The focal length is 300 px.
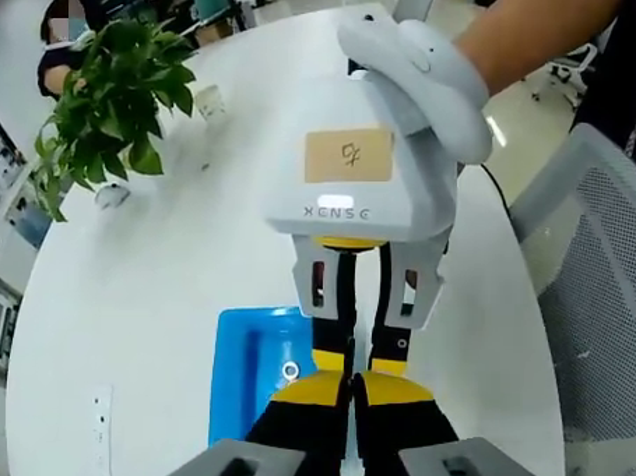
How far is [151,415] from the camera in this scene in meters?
0.29

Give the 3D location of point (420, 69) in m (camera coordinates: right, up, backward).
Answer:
(0.026, 0.045, -0.066)

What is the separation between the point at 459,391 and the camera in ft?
0.76

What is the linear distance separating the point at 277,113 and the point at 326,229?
0.57m

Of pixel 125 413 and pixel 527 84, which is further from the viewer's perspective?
pixel 527 84

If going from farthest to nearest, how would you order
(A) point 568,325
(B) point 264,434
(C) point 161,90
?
1. (C) point 161,90
2. (A) point 568,325
3. (B) point 264,434

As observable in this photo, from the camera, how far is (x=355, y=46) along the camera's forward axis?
76 mm

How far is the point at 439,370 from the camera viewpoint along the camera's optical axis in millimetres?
250

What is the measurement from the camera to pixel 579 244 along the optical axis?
0.25 meters

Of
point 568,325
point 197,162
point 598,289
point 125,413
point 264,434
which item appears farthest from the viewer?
point 197,162

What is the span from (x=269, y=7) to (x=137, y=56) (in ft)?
18.08

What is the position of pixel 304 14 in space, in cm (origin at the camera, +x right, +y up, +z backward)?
(-10.5, 112.9, -118.5)

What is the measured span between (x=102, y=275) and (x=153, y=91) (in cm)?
34.4

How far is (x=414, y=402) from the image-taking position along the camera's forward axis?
0.07m

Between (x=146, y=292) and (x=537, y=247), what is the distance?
1.848 ft

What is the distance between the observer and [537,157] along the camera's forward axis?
1244mm

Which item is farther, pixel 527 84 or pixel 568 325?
pixel 527 84

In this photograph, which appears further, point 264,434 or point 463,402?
point 463,402

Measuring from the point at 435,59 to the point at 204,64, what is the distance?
1275 millimetres

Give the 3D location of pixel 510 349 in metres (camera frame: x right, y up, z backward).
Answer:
(0.192, -0.115, -0.237)

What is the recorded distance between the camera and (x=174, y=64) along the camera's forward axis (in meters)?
0.38

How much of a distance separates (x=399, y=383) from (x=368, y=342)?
0.20 metres

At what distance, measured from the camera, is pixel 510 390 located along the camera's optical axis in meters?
0.21
